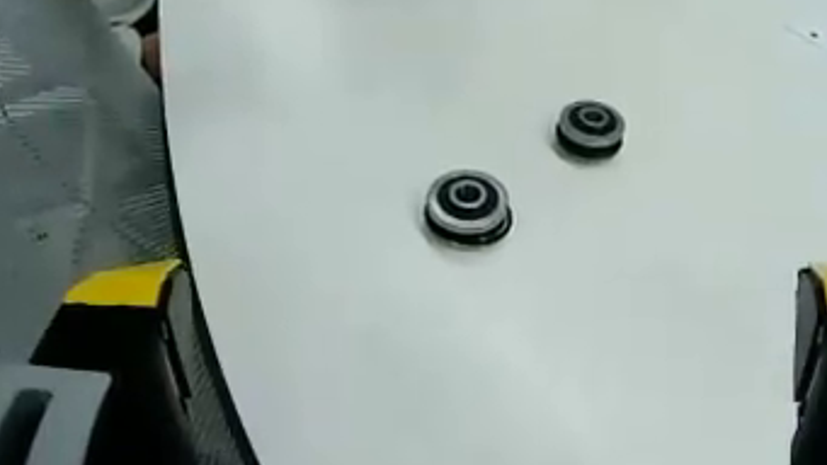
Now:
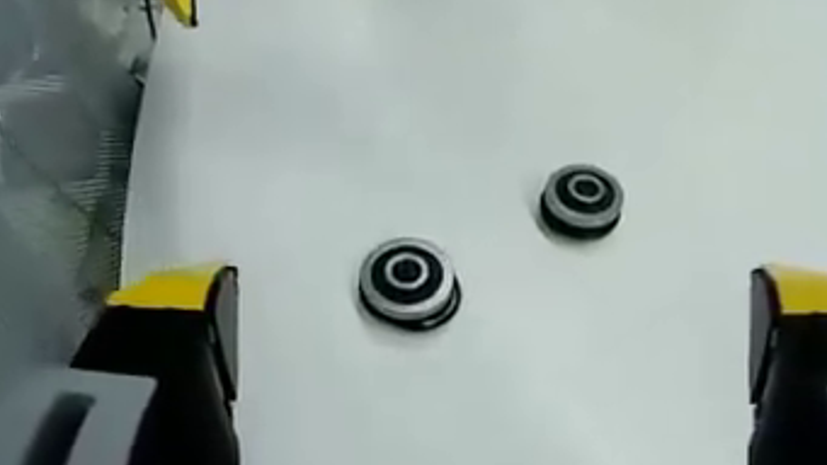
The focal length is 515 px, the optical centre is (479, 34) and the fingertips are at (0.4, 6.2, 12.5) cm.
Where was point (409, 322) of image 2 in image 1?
[471, 236]
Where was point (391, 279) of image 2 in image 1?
[456, 201]
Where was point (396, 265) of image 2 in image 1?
[458, 189]
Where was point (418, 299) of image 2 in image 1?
[480, 216]
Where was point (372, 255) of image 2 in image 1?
[435, 184]
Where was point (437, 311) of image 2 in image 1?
[495, 226]
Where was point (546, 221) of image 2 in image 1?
[562, 145]
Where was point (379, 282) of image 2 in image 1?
[445, 204]
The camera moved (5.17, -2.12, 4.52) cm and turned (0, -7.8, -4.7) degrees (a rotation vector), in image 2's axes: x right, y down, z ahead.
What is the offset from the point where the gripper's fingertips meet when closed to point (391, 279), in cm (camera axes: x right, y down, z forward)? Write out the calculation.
Same point in image 1: (456, 201)
Lens distortion: large, but it has little effect on this depth
With the camera's turn undone = (456, 201) rotated by (0, 7.8, 4.7) degrees = (513, 202)
Shift in x = 513 − 391 = 122 px
Pixels from centre = 513 − 479 = 34 px
Depth = (focal length × move right − pixels from centre × move ahead) ÷ shift = (515 × 5.17 − 34 × 4.52) ÷ 122 = (2662.55 − 153.68) ÷ 122 = 2508.87 ÷ 122 = 20.6 cm
Right of the camera ≈ -3.9 cm
Down from the camera ≈ 10.8 cm
Offset = (right, down, depth) − fingertips = (-3.9, 10.8, 20.6) − (0.4, 6.2, 12.5) = (-4.3, 4.6, 8.1) cm
Between the fingers? no
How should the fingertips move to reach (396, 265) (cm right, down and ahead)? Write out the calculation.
Same point in image 1: (458, 189)
Lens distortion: large, but it has little effect on this depth
With the camera's turn undone = (458, 189) rotated by (0, 7.8, 4.7) degrees = (515, 190)
Shift in x = 515 − 396 = 119 px
Pixels from centre = 515 − 479 = 36 px
Depth = (focal length × move right − pixels from centre × move ahead) ÷ shift = (515 × 5.17 − 36 × 4.52) ÷ 119 = (2662.55 − 162.72) ÷ 119 = 2499.83 ÷ 119 = 21.0 cm
Right of the camera ≈ -3.7 cm
Down from the camera ≈ 10.3 cm
Offset = (right, down, depth) − fingertips = (-3.7, 10.3, 21.0) − (0.4, 6.2, 12.5) = (-4.1, 4.1, 8.5) cm
Between the fingers? no
